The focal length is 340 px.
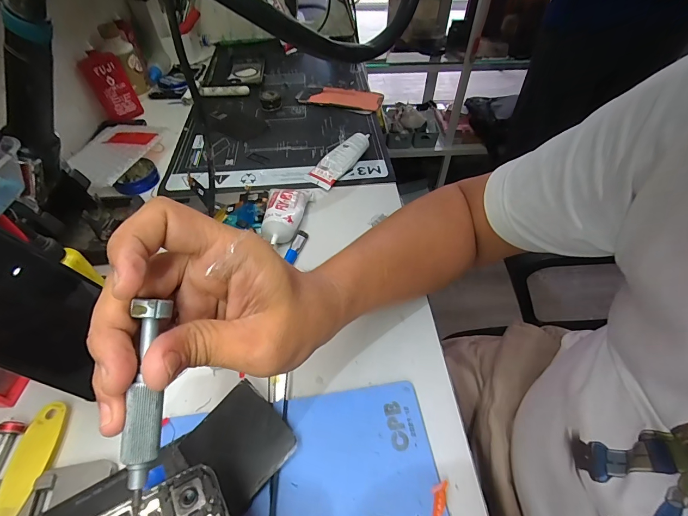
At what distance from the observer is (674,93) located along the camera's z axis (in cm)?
21.3

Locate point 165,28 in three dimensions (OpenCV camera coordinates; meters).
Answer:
(-0.382, -0.490, 0.734)

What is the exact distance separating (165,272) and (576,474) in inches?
13.85

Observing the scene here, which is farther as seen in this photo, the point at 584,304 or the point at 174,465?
the point at 584,304

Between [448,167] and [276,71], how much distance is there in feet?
3.210

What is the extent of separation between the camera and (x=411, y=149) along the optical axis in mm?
1384

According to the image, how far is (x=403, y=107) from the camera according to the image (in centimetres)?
138.7

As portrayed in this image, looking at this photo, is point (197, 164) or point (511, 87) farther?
point (511, 87)

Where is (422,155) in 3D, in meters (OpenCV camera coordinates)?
(0.321, -0.419, 1.412)

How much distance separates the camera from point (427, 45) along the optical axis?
1262mm

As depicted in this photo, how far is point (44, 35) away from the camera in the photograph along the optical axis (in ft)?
0.876

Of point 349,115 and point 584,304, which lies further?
point 584,304

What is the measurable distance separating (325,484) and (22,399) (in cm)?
27.7

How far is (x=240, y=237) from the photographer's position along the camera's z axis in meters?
0.178

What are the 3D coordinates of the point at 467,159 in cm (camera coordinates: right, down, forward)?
(52.3, -41.7, 145.9)

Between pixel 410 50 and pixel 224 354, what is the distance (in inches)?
56.16

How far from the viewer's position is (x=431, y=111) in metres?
1.396

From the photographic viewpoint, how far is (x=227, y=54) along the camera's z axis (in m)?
0.806

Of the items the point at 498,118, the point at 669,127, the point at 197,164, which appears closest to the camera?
the point at 669,127

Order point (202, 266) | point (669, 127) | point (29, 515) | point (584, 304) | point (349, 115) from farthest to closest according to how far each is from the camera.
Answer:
1. point (584, 304)
2. point (349, 115)
3. point (29, 515)
4. point (669, 127)
5. point (202, 266)

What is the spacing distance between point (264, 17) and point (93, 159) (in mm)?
359

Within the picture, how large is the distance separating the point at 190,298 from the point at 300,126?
1.587ft

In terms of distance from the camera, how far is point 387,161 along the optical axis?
53.9cm
